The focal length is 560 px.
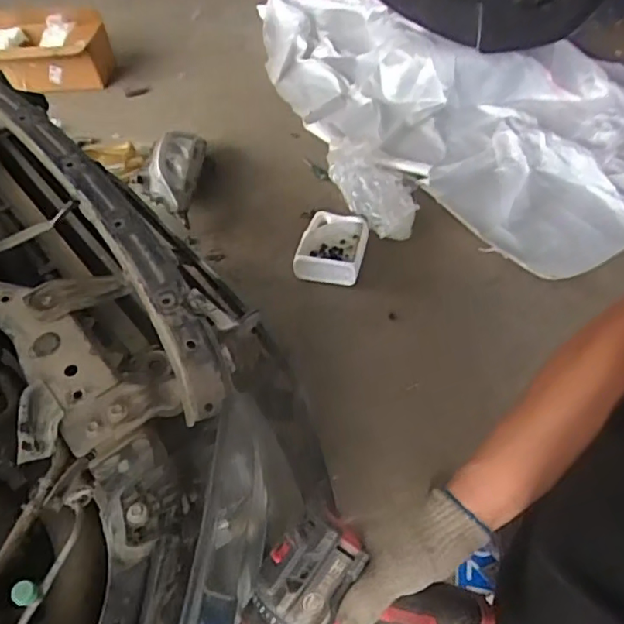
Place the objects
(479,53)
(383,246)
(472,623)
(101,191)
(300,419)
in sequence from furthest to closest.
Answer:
(479,53) > (383,246) > (300,419) > (101,191) > (472,623)

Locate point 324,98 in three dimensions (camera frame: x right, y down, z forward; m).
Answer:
(0.062, -1.028, 2.686)

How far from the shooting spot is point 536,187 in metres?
2.11

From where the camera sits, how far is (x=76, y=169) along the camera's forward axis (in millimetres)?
846

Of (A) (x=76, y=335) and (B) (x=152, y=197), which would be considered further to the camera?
(B) (x=152, y=197)

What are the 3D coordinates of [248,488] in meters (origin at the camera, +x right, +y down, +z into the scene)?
(-0.068, 0.191, 0.602)

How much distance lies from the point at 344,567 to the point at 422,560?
2.52 inches

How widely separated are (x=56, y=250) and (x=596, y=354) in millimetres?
705

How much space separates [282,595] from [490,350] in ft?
4.45

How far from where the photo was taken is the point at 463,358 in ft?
5.36

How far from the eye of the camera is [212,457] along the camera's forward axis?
1.929 feet

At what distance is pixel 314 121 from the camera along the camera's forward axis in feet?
8.36

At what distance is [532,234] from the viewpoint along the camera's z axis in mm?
1983

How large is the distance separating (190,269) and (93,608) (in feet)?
2.19

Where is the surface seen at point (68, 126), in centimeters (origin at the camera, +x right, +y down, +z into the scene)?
(-111.5, -84.9, 255.0)

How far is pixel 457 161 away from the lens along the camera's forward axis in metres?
2.25

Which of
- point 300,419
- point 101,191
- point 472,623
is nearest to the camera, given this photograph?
point 472,623

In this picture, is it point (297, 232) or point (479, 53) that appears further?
point (479, 53)

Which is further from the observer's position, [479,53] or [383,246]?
[479,53]

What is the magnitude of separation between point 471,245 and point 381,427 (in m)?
0.77

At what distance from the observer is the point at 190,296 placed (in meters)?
0.71

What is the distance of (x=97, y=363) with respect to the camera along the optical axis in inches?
24.90

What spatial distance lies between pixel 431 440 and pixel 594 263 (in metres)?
0.88
